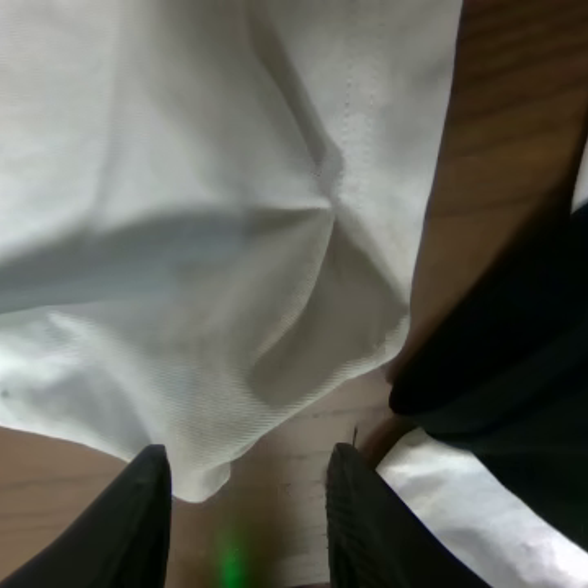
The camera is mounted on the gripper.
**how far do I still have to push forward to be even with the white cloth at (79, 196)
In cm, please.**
Roughly 6.5 cm ahead of the tips.

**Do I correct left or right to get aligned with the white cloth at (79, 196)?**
Hmm, left.

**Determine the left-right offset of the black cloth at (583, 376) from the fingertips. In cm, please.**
Roughly 9.0 cm right for the black cloth at (583, 376).

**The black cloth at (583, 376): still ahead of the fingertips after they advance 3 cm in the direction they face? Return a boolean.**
true

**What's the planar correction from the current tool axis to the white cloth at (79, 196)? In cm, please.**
Aligning the claw with the white cloth at (79, 196) in the gripper's own frame takes 4.5 cm left and 3.6 cm up.

